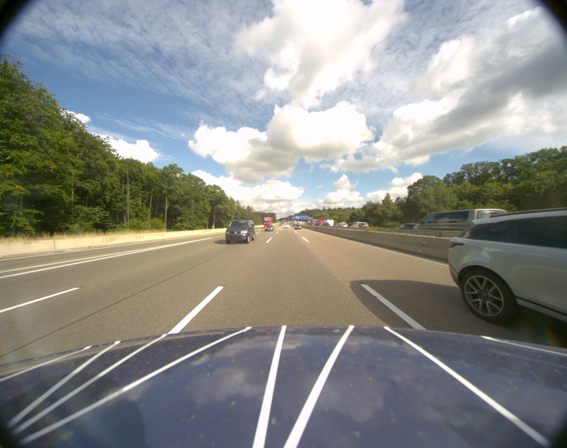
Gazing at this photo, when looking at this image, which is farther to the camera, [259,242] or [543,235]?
[259,242]

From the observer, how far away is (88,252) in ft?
45.2

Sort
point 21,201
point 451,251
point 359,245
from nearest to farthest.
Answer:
point 451,251 → point 359,245 → point 21,201

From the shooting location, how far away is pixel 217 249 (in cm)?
1350

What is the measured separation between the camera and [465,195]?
54512mm

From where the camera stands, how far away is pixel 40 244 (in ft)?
41.4

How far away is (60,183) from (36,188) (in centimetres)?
636

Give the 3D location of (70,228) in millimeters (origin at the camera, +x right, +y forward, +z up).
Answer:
(-45360, 42239, -505)

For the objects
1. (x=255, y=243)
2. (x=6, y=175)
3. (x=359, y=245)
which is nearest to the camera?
(x=359, y=245)

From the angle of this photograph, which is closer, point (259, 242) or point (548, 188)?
point (259, 242)

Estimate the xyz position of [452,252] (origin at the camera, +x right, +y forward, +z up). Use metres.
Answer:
(2.96, 3.51, -0.45)

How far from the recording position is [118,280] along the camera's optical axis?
20.8 feet

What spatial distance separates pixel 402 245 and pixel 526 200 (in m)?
54.8

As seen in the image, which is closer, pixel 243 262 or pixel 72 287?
pixel 72 287

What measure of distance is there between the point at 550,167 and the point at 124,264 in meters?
81.3

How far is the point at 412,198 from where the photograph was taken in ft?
250

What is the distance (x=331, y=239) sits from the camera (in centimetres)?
1981

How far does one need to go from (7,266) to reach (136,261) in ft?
18.8

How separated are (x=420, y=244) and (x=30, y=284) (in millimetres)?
11034

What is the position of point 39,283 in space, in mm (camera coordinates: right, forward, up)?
(-7619, 6189, -1779)

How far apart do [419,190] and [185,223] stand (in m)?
91.3

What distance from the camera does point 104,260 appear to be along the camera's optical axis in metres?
10.3

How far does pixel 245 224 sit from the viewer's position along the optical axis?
1772 centimetres
